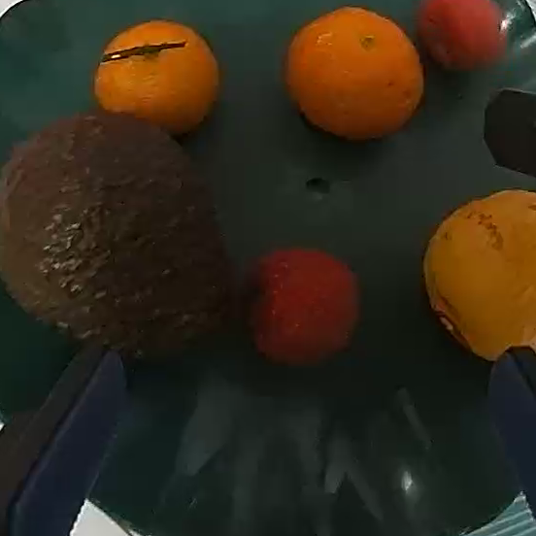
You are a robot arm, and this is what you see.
**Question:** In which direction, rightward or leftward from the camera, would a sideways sweep of the yellow fruit near (x=510, y=272) bring it into contact with the bumpy dark avocado?
**Answer:** Leftward.

**Question:** If the small dark red fruit near (x=300, y=289) and the bumpy dark avocado are sorted by x with reverse=False, which ends up last, the small dark red fruit near (x=300, y=289) or the bumpy dark avocado?
**Answer:** The small dark red fruit.

**Question:** Tracing a straight line with your finger from the yellow fruit near (x=510, y=272) toward the small dark red fruit near (x=300, y=289), do you move left or right?
**Answer:** Left.

